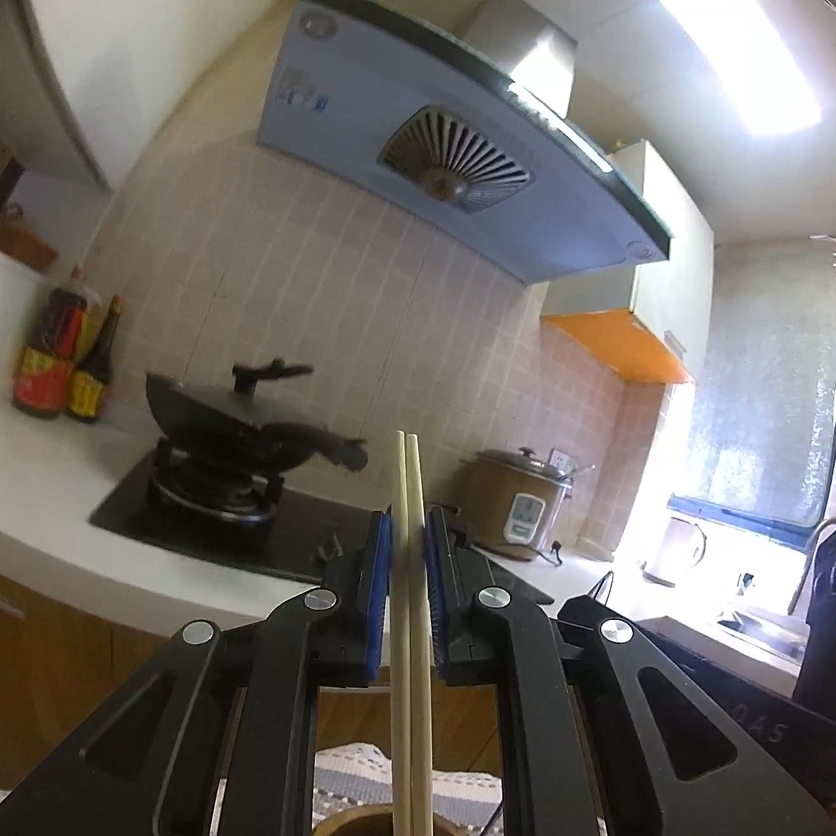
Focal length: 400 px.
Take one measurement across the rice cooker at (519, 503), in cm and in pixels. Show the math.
Actual span ≈ 25.6 cm
Opposite edges: (465, 481), (556, 518)
Span in the image = sqrt((556 - 465)^2 + (518 - 481)^2) = 98 px
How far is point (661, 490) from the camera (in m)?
1.303
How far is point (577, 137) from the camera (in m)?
0.544
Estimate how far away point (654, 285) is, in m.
0.930
